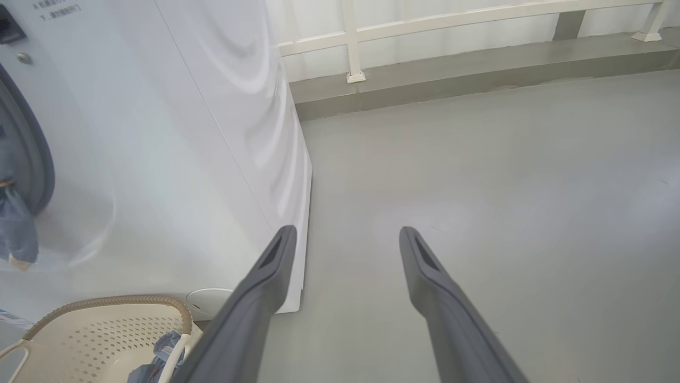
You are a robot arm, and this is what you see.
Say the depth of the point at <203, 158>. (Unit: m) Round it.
0.22 meters.

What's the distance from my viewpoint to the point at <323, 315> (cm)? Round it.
44 centimeters.

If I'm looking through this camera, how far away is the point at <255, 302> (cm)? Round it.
7 centimeters.

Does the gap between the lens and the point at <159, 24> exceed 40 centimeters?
No.

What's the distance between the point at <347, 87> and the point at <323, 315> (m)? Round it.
0.76 meters.

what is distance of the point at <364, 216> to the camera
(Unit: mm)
586 millimeters.

